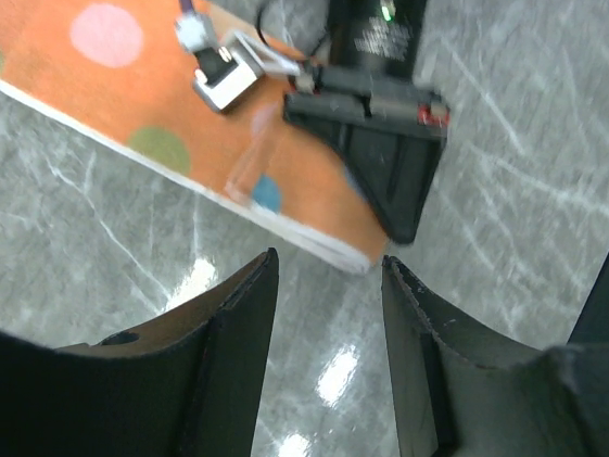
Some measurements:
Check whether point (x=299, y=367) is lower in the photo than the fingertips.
yes
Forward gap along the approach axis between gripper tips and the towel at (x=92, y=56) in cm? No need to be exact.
18
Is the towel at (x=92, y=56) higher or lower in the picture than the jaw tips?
higher
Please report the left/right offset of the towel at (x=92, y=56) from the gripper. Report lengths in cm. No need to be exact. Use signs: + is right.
-17
